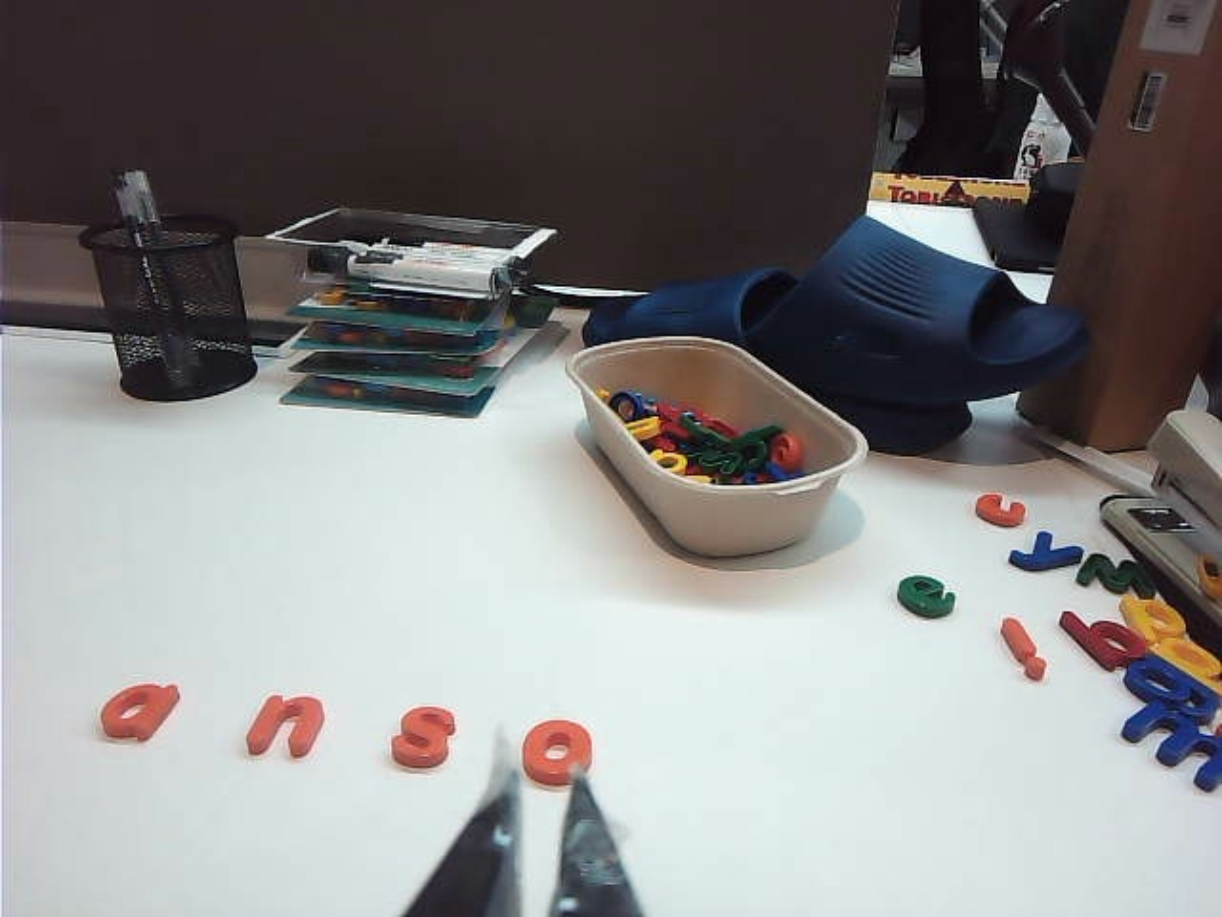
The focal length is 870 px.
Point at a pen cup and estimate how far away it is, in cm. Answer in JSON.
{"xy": [172, 287], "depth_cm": 53.1}
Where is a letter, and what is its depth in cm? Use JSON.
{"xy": [155, 698], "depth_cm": 31.8}
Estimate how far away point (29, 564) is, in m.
0.396
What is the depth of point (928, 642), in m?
0.365
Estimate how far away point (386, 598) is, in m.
0.381
